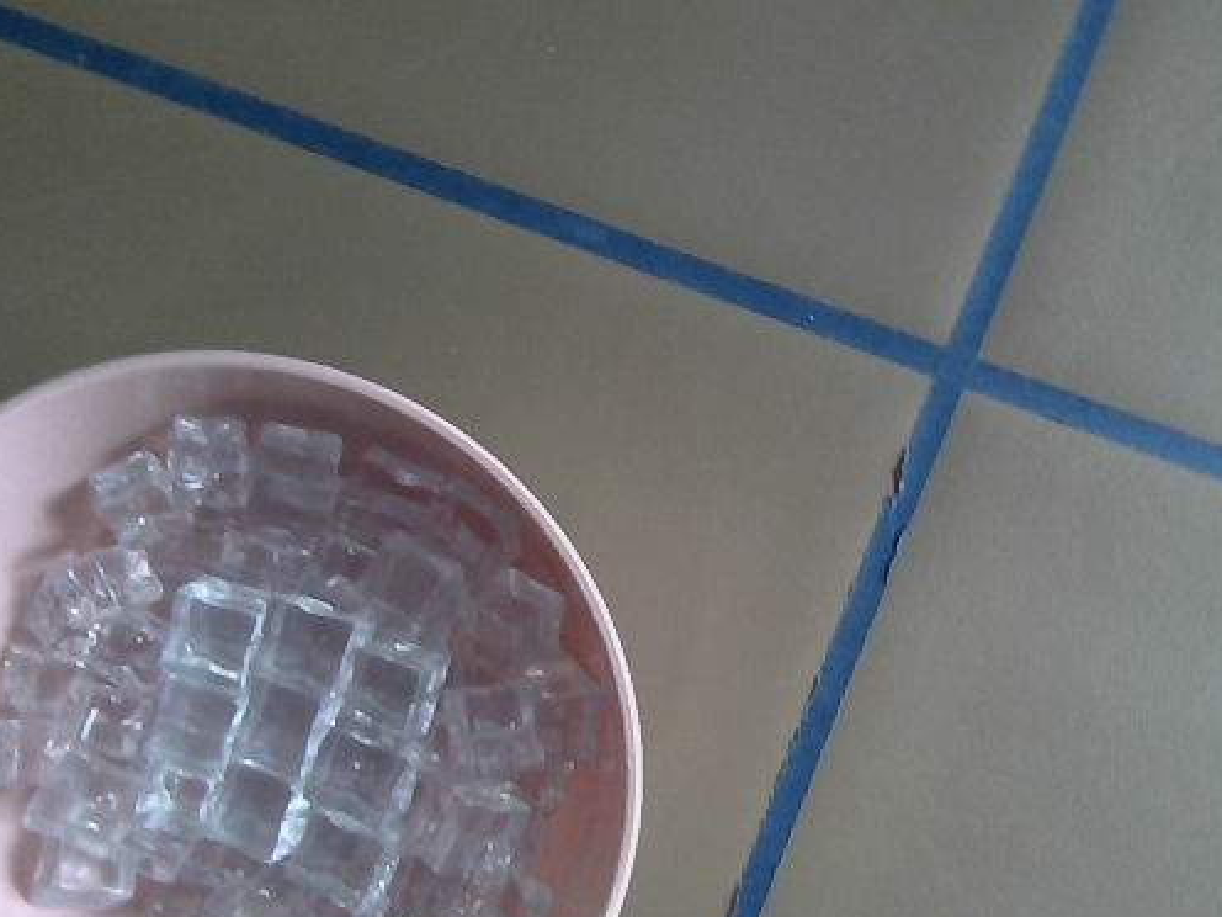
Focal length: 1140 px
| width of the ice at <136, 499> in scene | 0.02 m |
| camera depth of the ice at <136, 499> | 0.31 m |
